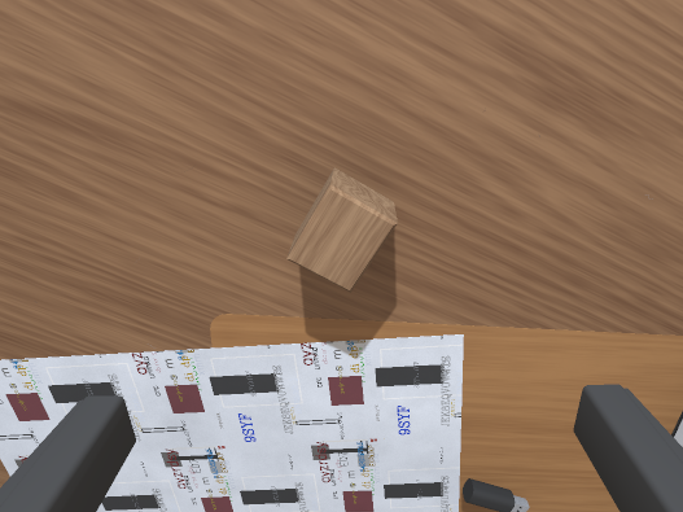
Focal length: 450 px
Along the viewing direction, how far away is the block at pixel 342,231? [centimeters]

19

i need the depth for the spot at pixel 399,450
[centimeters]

28

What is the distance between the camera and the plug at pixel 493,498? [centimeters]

28

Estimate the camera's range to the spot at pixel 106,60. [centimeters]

20

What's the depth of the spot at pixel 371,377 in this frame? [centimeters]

26

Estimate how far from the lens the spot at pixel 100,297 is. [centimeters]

25

